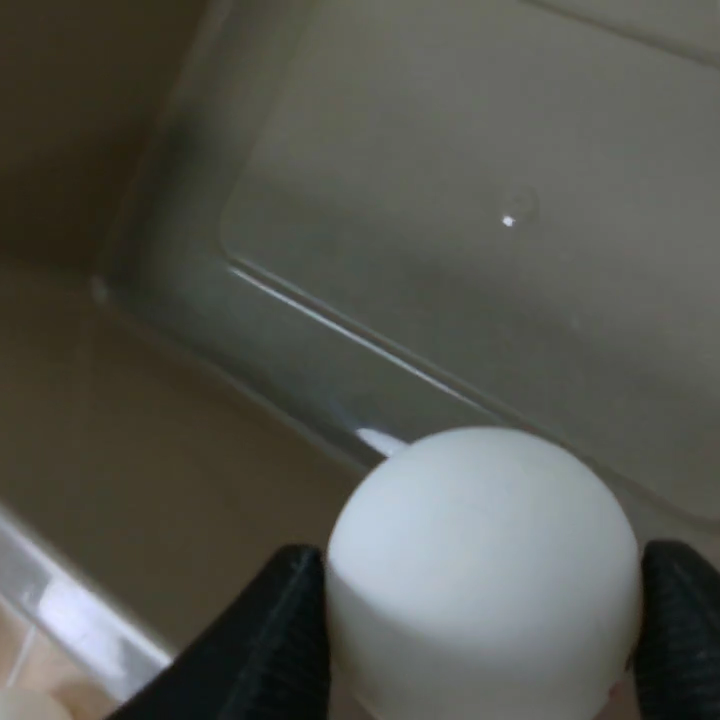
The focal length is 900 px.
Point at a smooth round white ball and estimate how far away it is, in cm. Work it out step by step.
Pixel: (483, 571)
Opposite edges: (327, 574), (639, 574)
Apparent size = 639 − 327 = 312 px
Physical size ≈ 3.5 cm
Depth = focal length × physical size / apparent size = 900 × 3.5 / 312 = 10.1 cm
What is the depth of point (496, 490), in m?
0.096
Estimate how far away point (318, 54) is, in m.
0.270
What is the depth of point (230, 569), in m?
0.183
